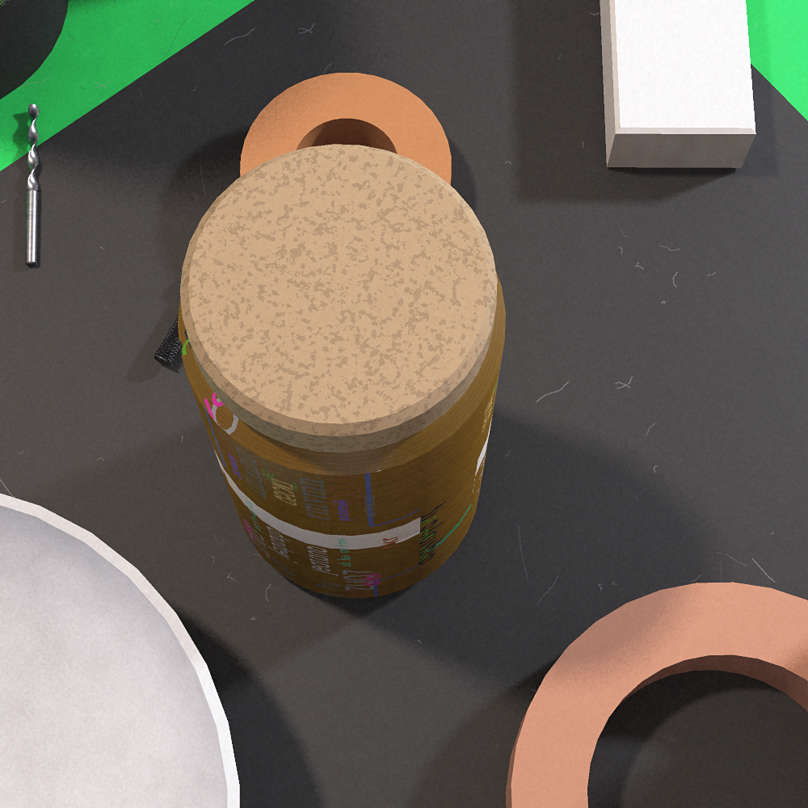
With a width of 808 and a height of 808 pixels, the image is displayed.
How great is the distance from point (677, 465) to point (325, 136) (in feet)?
0.484

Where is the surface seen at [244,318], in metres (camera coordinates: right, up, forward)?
(-0.033, 0.017, 0.330)

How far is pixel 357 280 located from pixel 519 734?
0.151 metres

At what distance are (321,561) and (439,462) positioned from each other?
0.239 feet

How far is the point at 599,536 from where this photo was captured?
0.467m

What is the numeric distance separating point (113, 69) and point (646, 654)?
25.2 centimetres

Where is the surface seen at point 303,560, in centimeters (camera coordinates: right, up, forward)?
(-2.6, -4.1, 42.2)

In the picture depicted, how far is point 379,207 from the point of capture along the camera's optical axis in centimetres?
33.8

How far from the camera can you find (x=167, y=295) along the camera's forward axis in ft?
1.613

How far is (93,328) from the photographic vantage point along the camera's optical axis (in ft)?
1.601

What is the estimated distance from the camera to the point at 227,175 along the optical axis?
1.657ft

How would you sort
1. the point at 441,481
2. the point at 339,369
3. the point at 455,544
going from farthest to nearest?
1. the point at 455,544
2. the point at 441,481
3. the point at 339,369

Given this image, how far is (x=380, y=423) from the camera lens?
1.061ft

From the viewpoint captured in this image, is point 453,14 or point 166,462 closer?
point 166,462

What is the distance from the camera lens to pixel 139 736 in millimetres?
434

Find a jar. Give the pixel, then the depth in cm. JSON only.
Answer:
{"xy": [345, 363], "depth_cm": 32.7}

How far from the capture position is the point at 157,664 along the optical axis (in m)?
0.426
